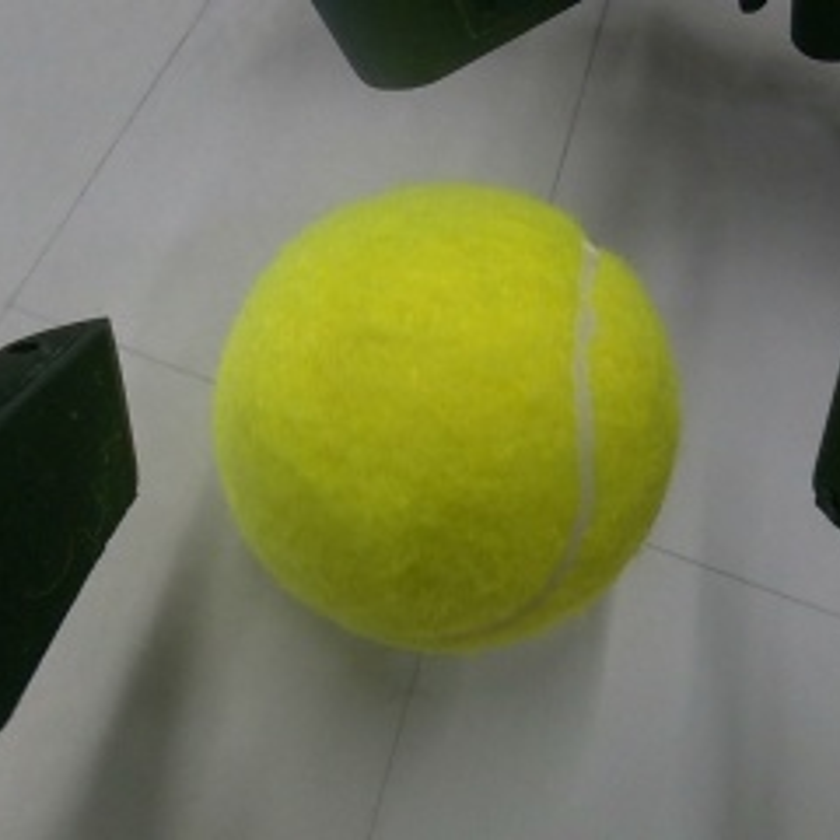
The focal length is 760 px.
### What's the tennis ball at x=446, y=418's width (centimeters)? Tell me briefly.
Best guess: 6.0 cm.

